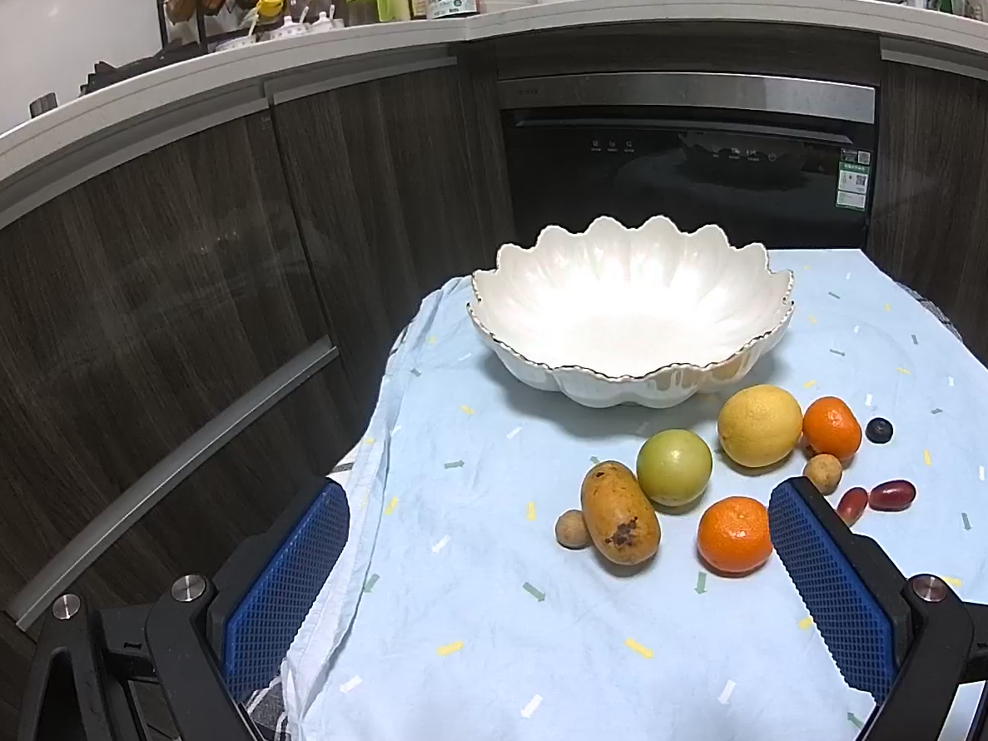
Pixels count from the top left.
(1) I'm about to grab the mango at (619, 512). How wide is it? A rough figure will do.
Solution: 4 cm
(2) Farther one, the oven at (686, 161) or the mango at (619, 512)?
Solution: the oven
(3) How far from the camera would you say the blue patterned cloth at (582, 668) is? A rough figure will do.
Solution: 21 cm
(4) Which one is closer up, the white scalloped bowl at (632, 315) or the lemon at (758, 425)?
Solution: the lemon
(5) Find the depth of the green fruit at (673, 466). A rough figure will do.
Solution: 29 cm
